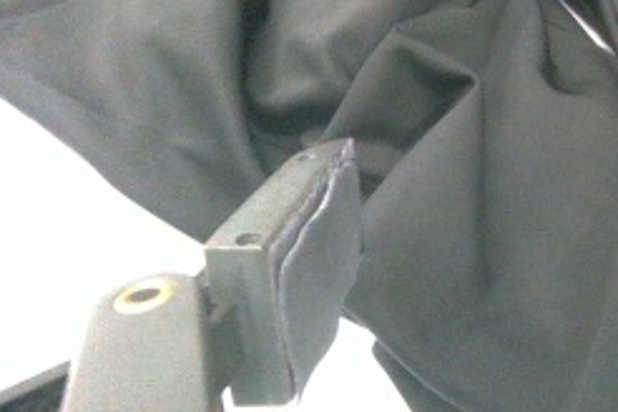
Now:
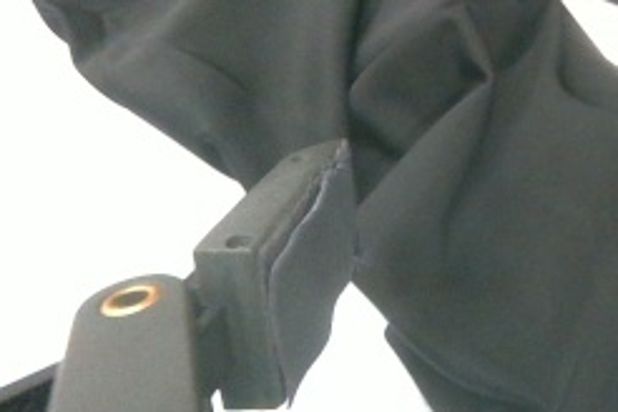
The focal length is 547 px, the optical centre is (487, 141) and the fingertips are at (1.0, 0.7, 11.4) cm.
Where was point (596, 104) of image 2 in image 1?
[586, 105]
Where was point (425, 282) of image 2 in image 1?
[420, 290]
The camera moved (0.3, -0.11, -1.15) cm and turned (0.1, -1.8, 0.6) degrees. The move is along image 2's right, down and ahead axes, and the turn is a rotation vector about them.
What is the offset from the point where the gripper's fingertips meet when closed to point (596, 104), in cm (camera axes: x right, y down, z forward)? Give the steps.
Same point in image 1: (586, 105)
Lens distortion: small
Without the rotation = (586, 105) rotated by (-0.1, 1.8, -0.6) degrees = (603, 105)
Shift in x = 603 - 596 = 7 px, too small to triangulate
Depth by eye ≈ 18.5 cm
Right of the camera = (x - centre x) × depth / focal length = (596 - 487) × 18.5 / 547 = 3.7 cm
Down from the camera = (y - centre y) × depth / focal length = (104 - 141) × 18.5 / 547 = -1.3 cm
Offset = (right, down, depth) - fingertips = (3.7, -1.3, 18.5) - (1.0, 0.7, 11.4) = (2.7, -2.0, 7.1) cm
Between the fingers? no
